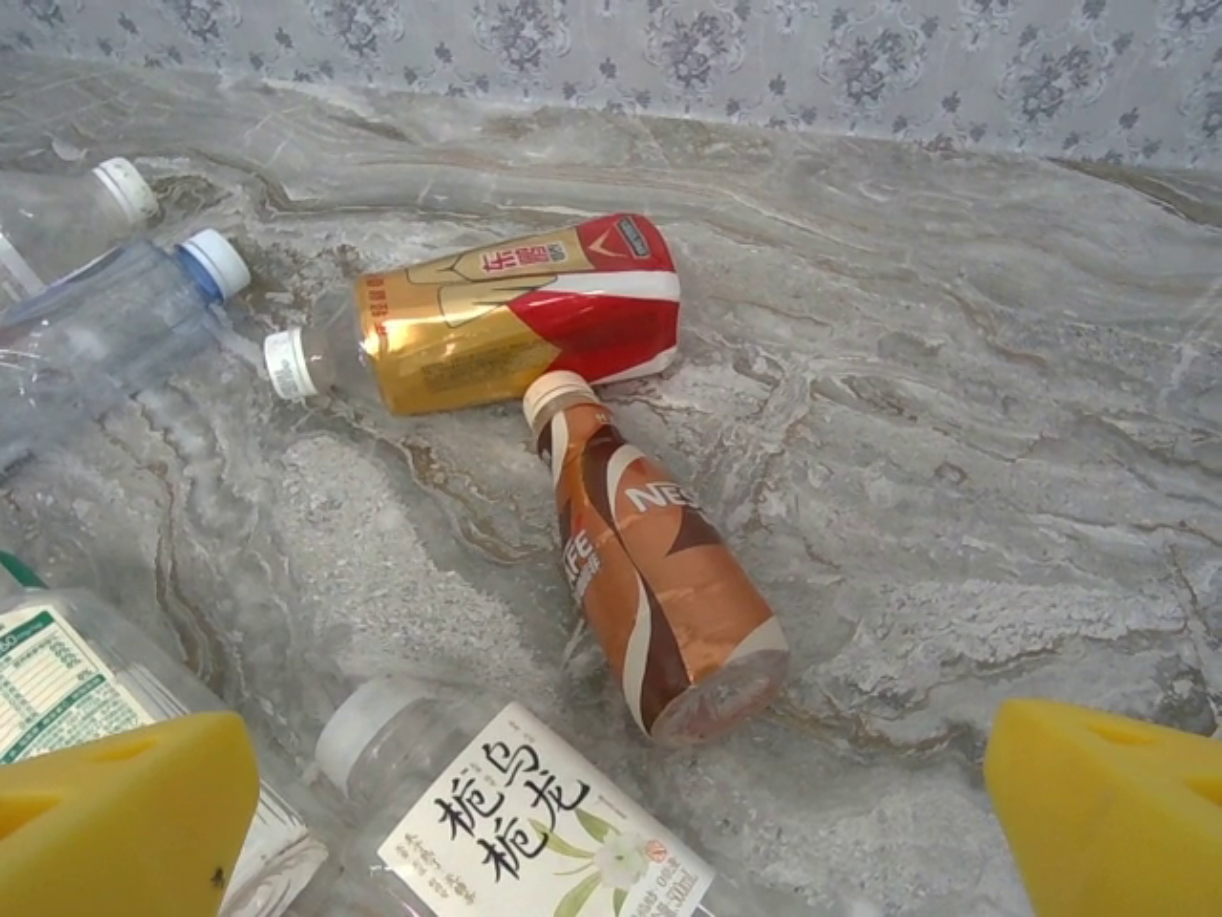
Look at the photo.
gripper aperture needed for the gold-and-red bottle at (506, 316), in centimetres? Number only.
6.7
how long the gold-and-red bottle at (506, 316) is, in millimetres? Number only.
181
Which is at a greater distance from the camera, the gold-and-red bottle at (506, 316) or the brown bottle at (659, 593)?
gold-and-red bottle
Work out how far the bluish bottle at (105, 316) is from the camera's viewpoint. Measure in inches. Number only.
13.3
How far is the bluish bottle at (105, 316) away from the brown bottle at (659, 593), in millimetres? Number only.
287
